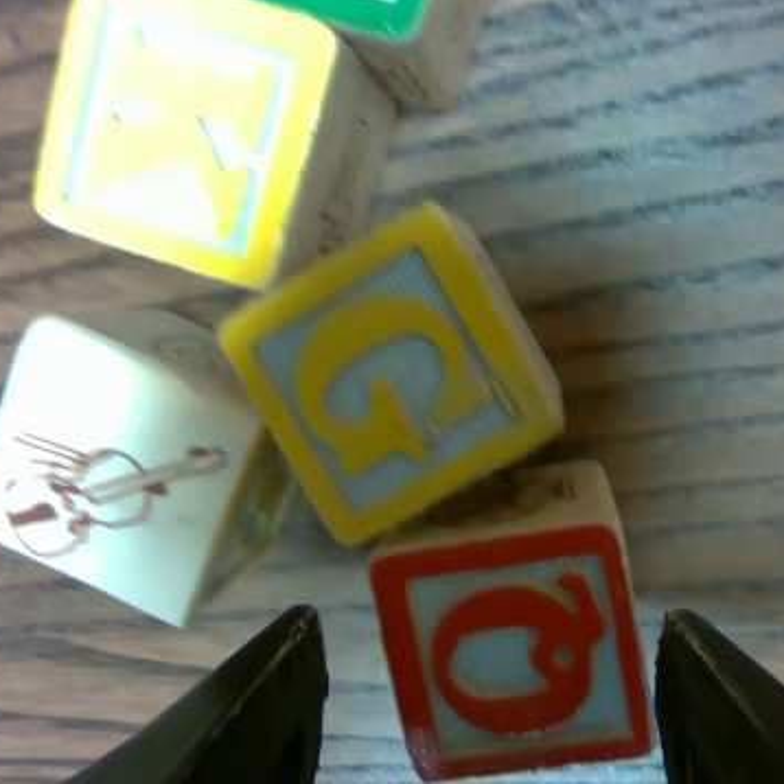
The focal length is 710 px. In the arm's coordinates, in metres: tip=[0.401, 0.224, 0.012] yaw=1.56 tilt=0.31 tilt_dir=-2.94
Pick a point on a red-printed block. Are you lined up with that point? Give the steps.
Red-printed block: pixel (504, 594)
Going straight down, the gripper lands at: (484, 647)
Error right in the picture ≈ 0.003 m
Error up in the picture ≈ 0.013 m
Picture right, in the arm's axes = (cos(yaw), sin(yaw)) = (cos(1.56), sin(1.56)) = (0.011, 1.000)
Picture up, in the arm's axes = (-sin(yaw), cos(yaw)) = (-1.000, 0.011)
Move = error right × picture right + error up × picture up = 0.003 × (0.011, 1.000) + 0.013 × (-1.000, 0.011) = (-0.013, 0.003) m
Goal = tip + move = (0.401, 0.224) + (-0.013, 0.003) = (0.388, 0.227) m
Distance to move = √((-0.013)² + 0.003²) = 0.013 m
Lined up (within 0.02 m)? 0.013 < 0.02, so yes
